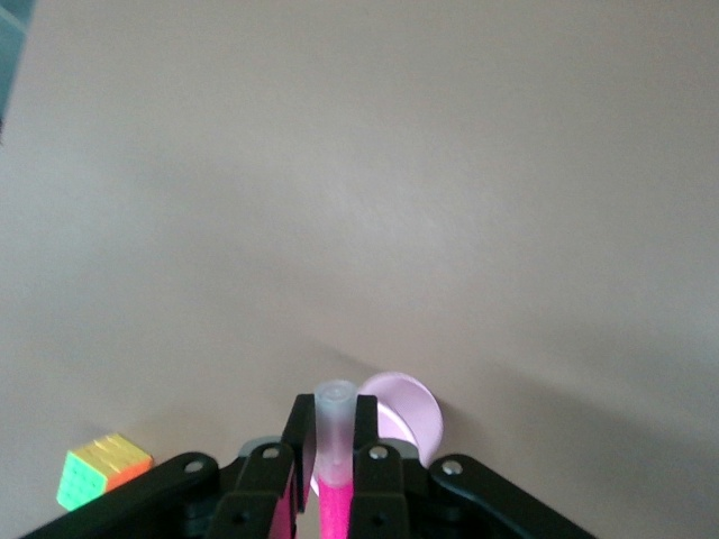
- Where along the depth axis is the marker at column 334, row 448, counting from the camera in metres?
- 0.152 meters
- In terms of depth, which comes first from the camera: the spot at pixel column 530, row 192 or the spot at pixel column 347, row 366?
- The spot at pixel column 530, row 192
- What distance separates the colour cube at column 101, row 468 from the camera in metres?
- 0.453 meters
- How much depth separates the spot at pixel column 383, row 294 from the spot at pixel column 49, row 427 in metres?
- 0.159 meters
- What's the distance from my viewpoint to the spot at pixel column 518, row 119 in metres?
- 0.362 meters
- distance camera the spot at pixel column 347, row 54
Report lengths in metres.
- 0.416 meters
- How far does the spot at pixel column 32, row 297 lie from the point of view of this shot in metres?
- 0.577 meters
- Now find how far the colour cube at column 101, row 468 is from the marker at column 334, row 448. Report lengths in metres.
- 0.425 meters
